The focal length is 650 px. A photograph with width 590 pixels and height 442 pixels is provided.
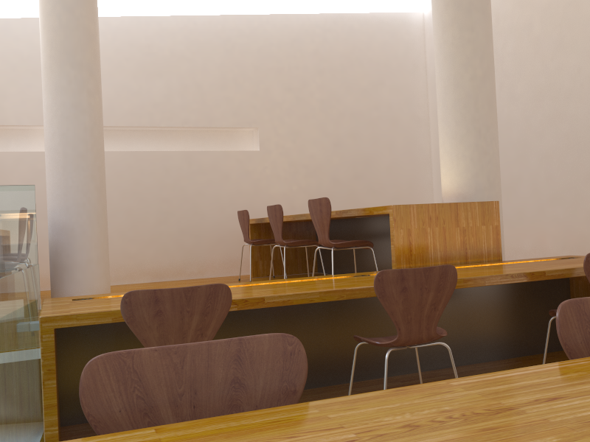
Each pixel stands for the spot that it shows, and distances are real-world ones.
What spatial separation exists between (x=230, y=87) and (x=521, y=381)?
651cm

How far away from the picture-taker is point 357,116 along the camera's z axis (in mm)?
7782

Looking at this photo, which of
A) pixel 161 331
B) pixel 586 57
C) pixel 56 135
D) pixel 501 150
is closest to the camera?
pixel 161 331

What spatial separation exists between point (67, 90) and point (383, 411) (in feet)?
14.8

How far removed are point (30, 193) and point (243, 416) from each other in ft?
8.17

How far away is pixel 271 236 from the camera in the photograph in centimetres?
685

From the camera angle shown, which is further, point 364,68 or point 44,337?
point 364,68

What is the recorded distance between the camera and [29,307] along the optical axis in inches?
108

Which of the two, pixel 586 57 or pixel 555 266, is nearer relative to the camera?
pixel 555 266

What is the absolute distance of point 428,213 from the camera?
3899mm

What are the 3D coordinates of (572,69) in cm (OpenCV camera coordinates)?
(251, -137, 578)

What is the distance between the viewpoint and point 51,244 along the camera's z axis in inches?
195

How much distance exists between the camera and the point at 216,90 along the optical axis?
23.7 feet

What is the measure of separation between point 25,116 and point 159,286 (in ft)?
7.12

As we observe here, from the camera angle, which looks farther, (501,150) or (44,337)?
(501,150)

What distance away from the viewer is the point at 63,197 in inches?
193

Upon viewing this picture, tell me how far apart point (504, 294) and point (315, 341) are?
50.3 inches

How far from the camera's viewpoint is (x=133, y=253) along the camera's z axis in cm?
689

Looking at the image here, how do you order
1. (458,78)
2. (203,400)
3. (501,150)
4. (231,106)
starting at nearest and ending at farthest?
(203,400), (458,78), (501,150), (231,106)

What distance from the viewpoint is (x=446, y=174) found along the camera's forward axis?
4.67 m

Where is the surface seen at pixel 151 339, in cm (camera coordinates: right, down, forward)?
(-50, 42, 232)

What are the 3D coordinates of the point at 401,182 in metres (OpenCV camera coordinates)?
(1.31, -0.47, 7.96)

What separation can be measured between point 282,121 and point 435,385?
6.52 meters
